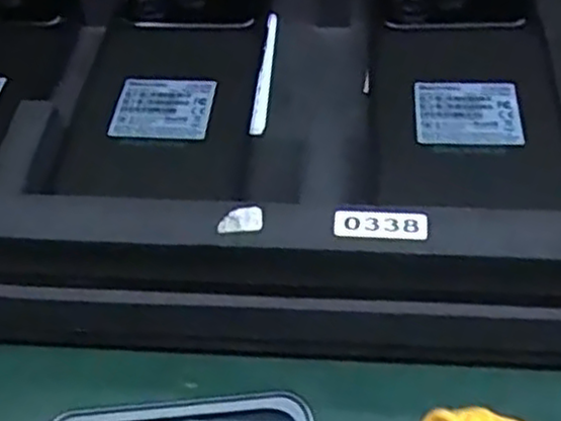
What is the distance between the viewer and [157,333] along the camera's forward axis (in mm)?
294

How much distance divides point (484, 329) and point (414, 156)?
0.230 ft

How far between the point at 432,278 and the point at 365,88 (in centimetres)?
9.3

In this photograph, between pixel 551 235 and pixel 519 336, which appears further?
pixel 519 336

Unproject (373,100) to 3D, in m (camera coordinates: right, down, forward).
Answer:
(0.039, -0.046, 0.318)

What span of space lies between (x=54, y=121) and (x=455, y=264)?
0.166 m

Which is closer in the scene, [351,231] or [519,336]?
[351,231]

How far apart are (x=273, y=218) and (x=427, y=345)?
0.273 ft

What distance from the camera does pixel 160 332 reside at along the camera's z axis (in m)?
0.294

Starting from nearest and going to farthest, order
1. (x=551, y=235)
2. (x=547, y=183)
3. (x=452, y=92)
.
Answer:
1. (x=551, y=235)
2. (x=547, y=183)
3. (x=452, y=92)

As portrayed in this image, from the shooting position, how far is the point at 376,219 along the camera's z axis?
0.254m

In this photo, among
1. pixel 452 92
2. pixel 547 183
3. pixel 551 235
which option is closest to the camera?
pixel 551 235

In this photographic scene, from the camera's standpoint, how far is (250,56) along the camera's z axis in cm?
34.3

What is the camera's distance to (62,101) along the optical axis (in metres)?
0.331

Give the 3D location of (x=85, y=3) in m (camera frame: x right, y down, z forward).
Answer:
(-0.096, -0.102, 0.369)

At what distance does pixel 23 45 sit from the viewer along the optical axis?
1.173ft

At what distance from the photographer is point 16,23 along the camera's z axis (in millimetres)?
363

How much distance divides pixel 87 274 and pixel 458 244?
132 mm

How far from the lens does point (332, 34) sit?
35.9 cm

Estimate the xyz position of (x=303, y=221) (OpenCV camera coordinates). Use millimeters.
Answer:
(8, 4, 256)

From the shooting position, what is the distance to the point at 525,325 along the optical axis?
28.1 centimetres

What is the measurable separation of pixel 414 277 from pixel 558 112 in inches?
3.59

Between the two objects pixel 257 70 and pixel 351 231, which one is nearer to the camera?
pixel 351 231
